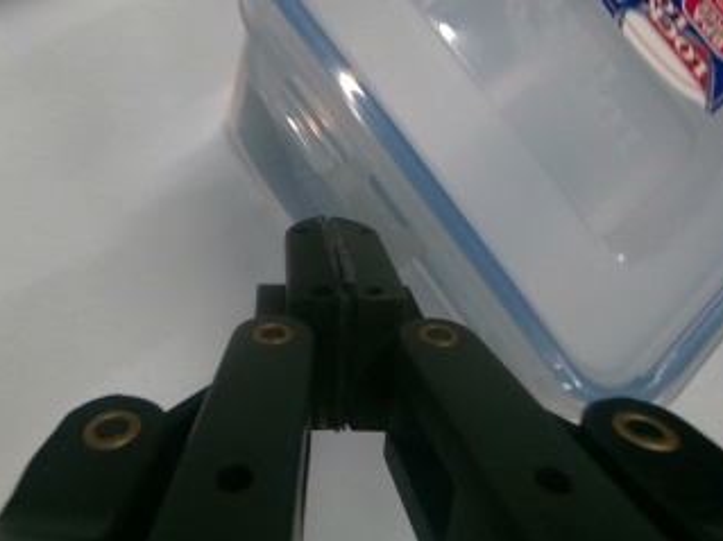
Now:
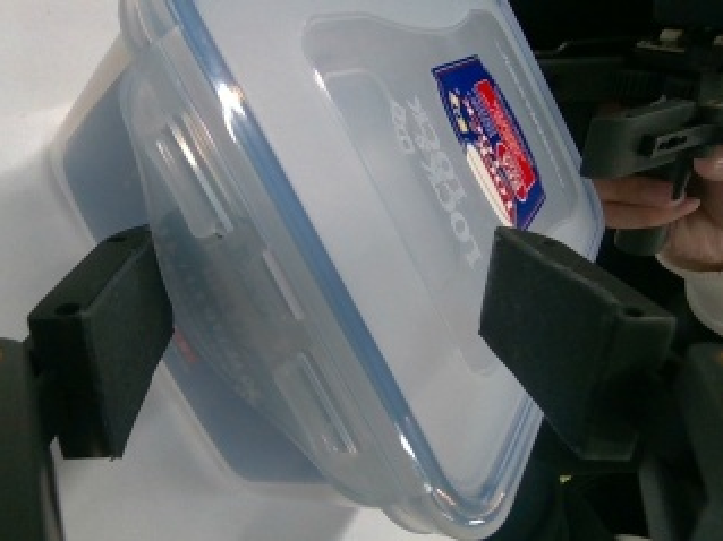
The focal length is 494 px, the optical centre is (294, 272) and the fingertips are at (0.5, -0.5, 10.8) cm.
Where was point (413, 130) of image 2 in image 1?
[538, 19]
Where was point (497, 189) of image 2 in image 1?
[678, 54]
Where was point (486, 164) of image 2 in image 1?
[659, 28]
